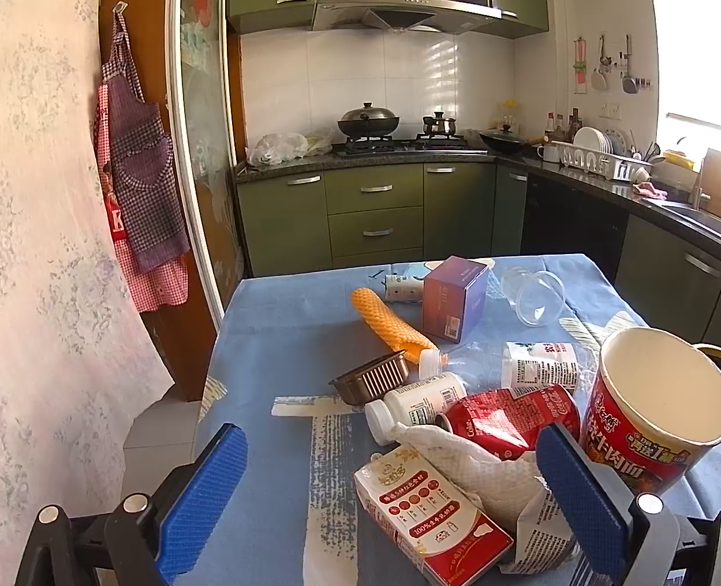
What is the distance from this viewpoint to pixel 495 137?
5.556 ft

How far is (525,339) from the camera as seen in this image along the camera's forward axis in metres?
0.40

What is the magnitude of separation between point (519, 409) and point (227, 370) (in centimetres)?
31.8

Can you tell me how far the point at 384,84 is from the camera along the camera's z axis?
182.0cm

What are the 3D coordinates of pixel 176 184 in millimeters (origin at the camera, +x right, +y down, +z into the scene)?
(-542, -330, 916)

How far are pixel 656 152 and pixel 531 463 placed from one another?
1621 millimetres

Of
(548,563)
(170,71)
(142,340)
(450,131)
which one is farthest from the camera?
(450,131)

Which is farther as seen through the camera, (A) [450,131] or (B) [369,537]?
(A) [450,131]

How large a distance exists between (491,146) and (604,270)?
3.356ft

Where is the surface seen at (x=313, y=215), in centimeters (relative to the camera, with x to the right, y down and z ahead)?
(-21.6, -35.7, 160.3)

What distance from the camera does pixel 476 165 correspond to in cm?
160.4

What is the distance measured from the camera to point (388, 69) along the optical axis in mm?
1784

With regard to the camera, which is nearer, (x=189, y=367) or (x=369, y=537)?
(x=369, y=537)

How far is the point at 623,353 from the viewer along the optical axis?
233 millimetres

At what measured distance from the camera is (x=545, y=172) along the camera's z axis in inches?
49.39

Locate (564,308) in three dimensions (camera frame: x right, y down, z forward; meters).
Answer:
(0.298, 0.017, 0.460)

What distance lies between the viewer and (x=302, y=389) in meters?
0.36

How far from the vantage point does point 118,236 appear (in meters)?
0.89

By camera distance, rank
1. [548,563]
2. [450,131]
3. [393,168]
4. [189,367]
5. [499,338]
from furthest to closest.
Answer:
[450,131] > [393,168] > [189,367] > [499,338] > [548,563]

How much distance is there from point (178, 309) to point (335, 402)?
3.169 ft

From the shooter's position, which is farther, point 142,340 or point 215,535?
point 142,340

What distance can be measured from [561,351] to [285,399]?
27.8cm

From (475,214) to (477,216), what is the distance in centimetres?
1.9
